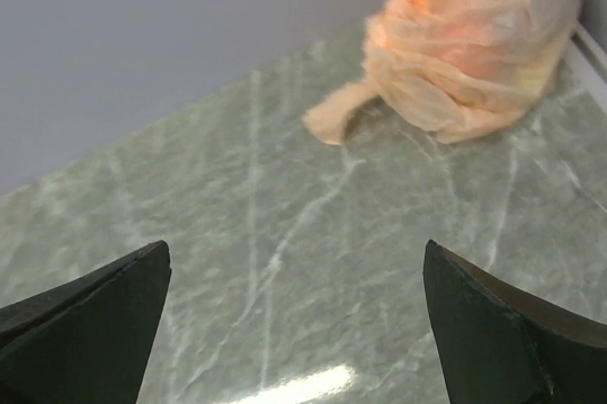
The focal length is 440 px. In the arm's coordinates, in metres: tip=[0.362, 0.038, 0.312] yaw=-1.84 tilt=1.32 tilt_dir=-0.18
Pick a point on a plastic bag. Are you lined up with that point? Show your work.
Plastic bag: at (470, 36)
Going straight down, the gripper lands at: (419, 347)
Offset right in the image ≈ 0.085 m
Offset up in the image ≈ 0.263 m
Image right, in the arm's axes = (cos(yaw), sin(yaw)) = (cos(-1.84), sin(-1.84)) = (-0.266, -0.964)
Image up, in the arm's axes = (-sin(yaw), cos(yaw)) = (0.964, -0.266)
Move = offset right × image right + offset up × image up = 0.085 × (-0.266, -0.964) + 0.263 × (0.964, -0.266) = (0.231, -0.152) m
New position = tip + move = (0.362, 0.038) + (0.231, -0.152) = (0.593, -0.114) m
Distance to move = √(0.231² + (-0.152)²) = 0.277 m
Lined up (within 0.02 m)? 0.277 ≥ 0.02, so no
